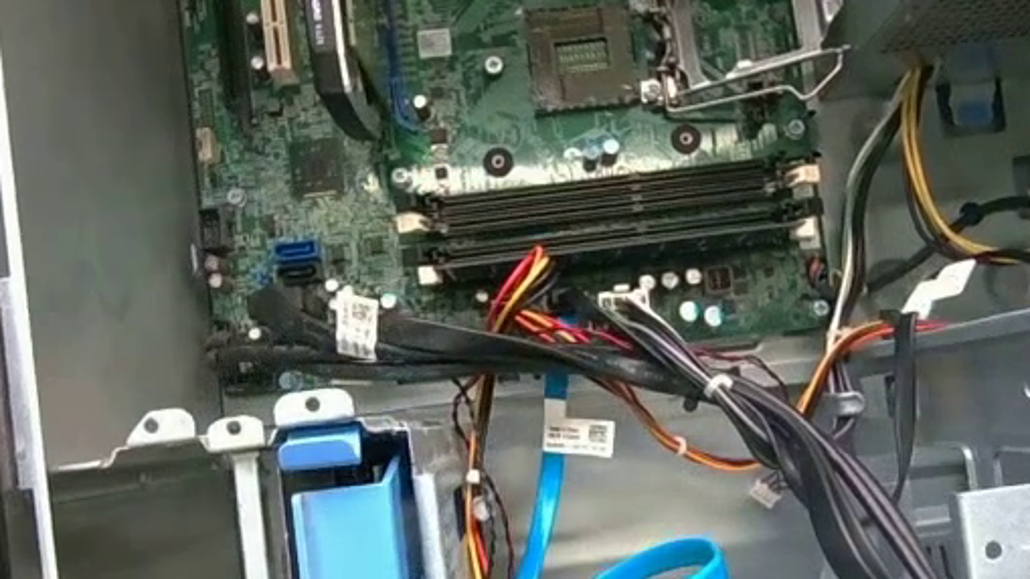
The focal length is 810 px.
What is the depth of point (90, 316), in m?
0.229
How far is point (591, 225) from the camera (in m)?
0.312
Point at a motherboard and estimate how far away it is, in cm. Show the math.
Location: (438, 90)
Edges: (193, 122), (812, 122)
Size in pixels = 812 - 193 = 619 px
Real size ≈ 24.6 cm
Distance = focal length * real size / size in pixels = 810 * 24.6 / 619 = 32.2 cm
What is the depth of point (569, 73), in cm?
31.9
